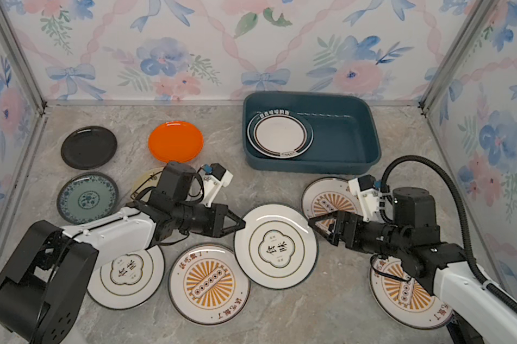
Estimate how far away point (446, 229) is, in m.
0.97
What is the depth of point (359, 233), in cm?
75.1
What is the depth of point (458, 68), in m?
1.12
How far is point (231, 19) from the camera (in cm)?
105.7
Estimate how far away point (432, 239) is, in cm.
66.8
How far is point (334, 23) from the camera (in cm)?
106.1
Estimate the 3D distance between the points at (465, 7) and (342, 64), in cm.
32.2
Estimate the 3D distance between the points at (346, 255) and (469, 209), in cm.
40.2
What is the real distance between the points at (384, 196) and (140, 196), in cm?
45.9
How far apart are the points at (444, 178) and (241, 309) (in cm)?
46.3
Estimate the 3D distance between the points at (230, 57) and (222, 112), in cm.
16.6
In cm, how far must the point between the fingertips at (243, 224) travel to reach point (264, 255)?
7.7
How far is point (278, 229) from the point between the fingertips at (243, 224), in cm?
7.8
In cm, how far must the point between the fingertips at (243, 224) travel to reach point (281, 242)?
8.9
